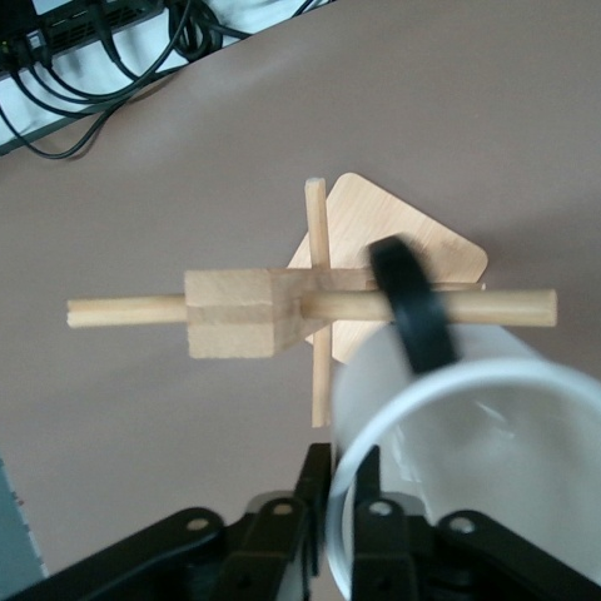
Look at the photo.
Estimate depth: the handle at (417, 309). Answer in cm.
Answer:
13.0 centimeters
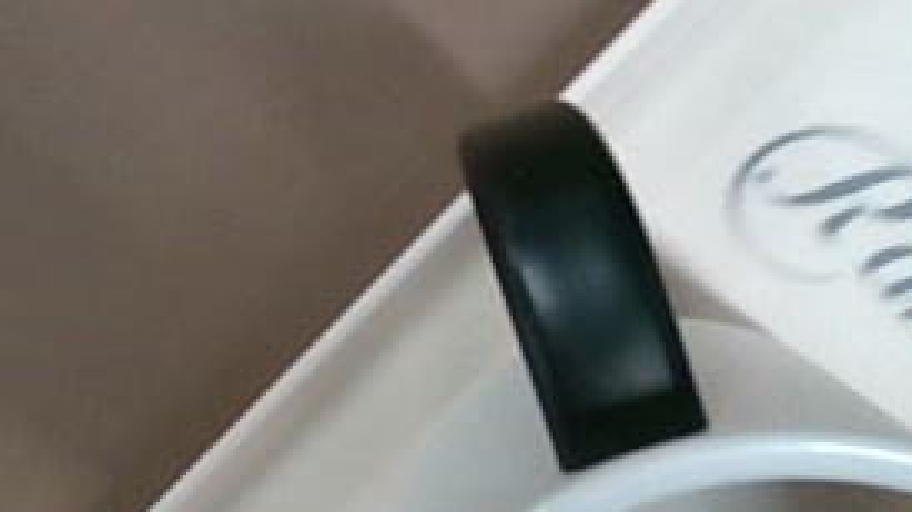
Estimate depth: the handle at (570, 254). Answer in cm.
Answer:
12.6 centimeters
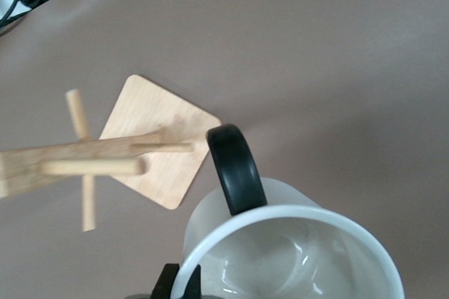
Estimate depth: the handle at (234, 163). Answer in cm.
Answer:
13.3 centimeters
